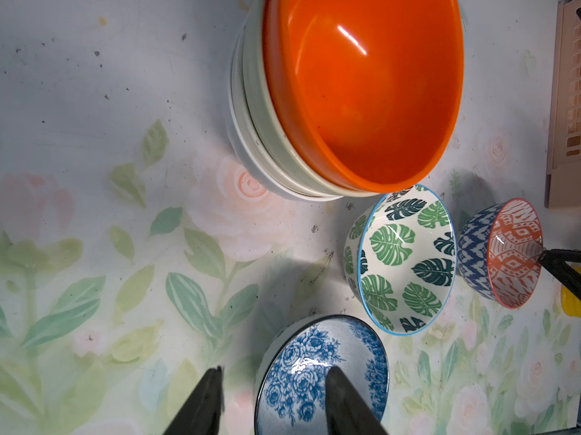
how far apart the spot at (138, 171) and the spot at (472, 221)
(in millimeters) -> About 347 millimetres, straight-line.
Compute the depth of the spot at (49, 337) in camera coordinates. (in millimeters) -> Depth: 142 millimetres.
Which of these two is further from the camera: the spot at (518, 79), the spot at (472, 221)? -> Looks like the spot at (518, 79).
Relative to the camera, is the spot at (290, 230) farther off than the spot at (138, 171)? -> yes
